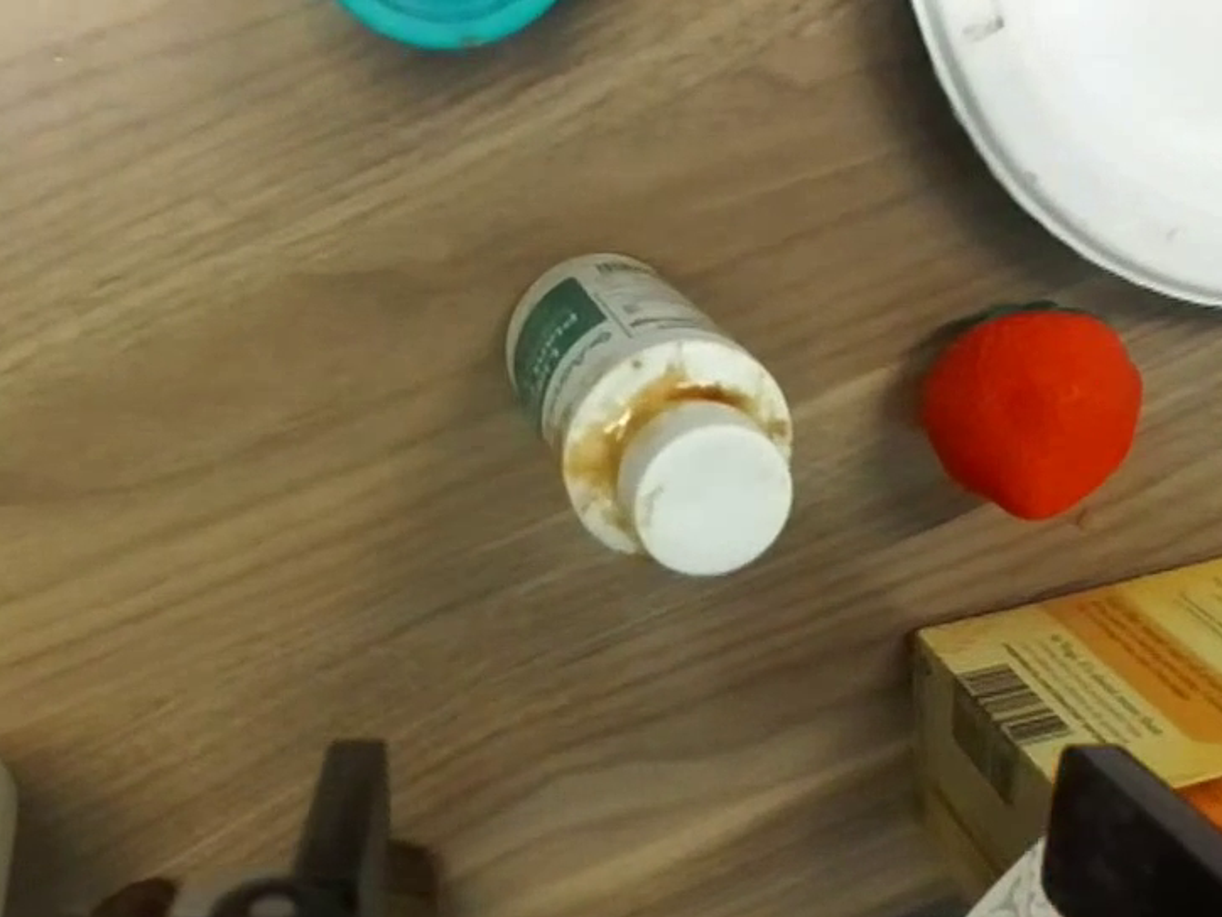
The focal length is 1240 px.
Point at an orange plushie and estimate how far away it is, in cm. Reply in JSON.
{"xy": [1035, 385], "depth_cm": 26.0}
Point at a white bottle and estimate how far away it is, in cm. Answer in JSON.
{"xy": [654, 402], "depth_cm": 20.9}
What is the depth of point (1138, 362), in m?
0.303
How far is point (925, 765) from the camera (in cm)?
34.0
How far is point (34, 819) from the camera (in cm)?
32.2
